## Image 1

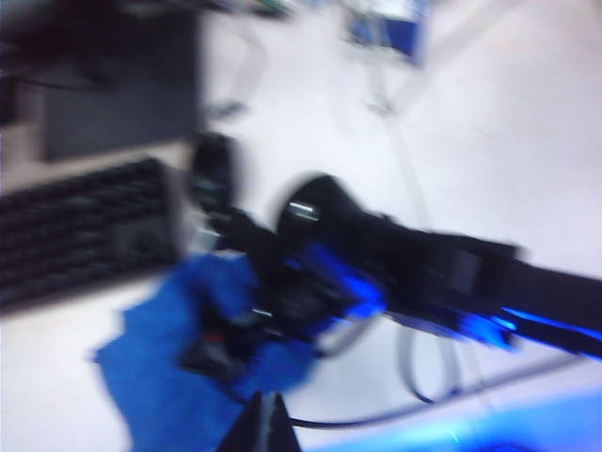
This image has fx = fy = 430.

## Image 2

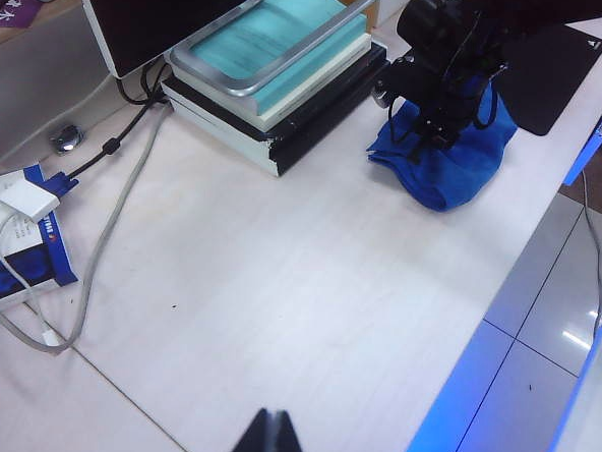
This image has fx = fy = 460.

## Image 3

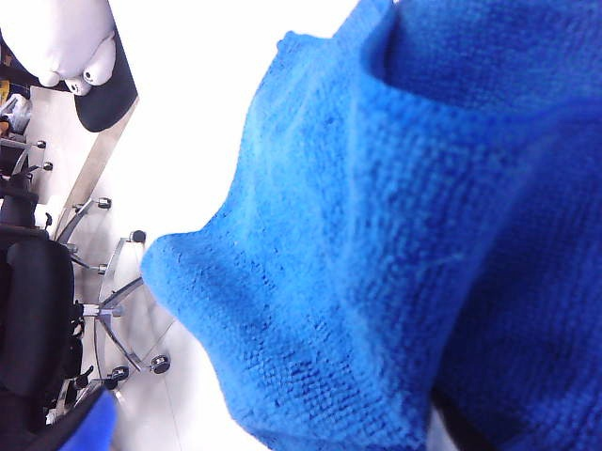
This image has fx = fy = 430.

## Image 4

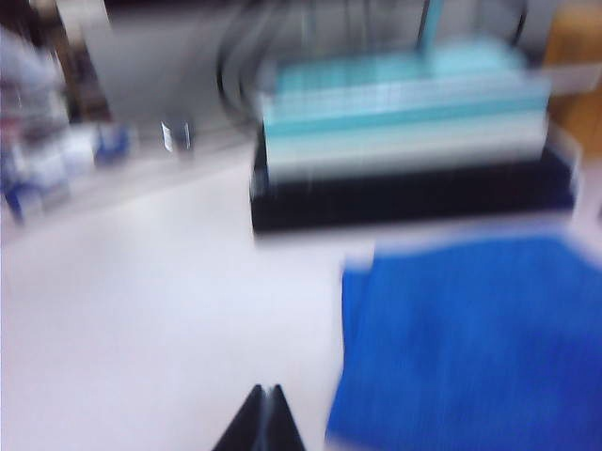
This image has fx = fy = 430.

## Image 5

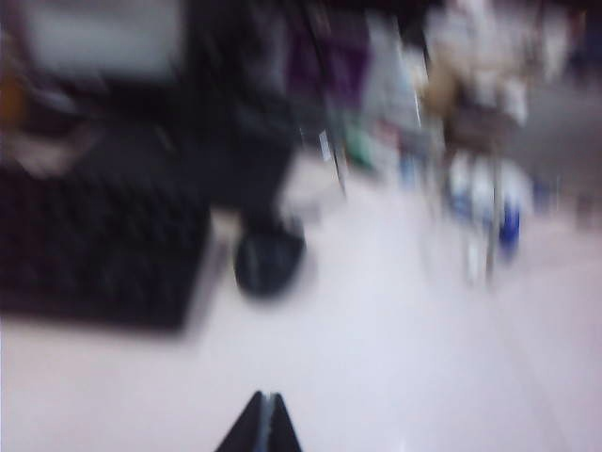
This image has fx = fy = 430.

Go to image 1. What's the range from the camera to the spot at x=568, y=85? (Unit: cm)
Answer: 52.7
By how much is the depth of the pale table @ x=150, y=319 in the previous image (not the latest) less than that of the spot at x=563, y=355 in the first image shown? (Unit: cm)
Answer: 7.7
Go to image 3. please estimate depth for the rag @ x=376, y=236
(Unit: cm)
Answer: 9.7
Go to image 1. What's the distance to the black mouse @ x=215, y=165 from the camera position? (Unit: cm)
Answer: 49.3
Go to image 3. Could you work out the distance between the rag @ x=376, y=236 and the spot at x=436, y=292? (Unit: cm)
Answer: 1.9
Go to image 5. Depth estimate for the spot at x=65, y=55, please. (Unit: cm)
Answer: 58.9
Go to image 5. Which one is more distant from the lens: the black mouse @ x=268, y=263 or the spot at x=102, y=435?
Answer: black mouse @ x=268, y=263
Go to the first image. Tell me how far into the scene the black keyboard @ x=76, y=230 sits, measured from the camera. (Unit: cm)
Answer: 47.3
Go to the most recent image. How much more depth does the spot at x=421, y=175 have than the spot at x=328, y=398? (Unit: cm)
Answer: 33.0
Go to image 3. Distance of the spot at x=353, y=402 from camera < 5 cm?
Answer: No
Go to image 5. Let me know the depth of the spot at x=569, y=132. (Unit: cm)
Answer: 63.1
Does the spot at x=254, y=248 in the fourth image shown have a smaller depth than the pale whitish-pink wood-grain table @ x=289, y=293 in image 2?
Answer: Yes
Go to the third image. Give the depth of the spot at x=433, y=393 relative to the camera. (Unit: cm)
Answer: 9.4
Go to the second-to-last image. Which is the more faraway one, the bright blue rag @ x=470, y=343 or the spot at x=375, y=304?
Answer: spot at x=375, y=304
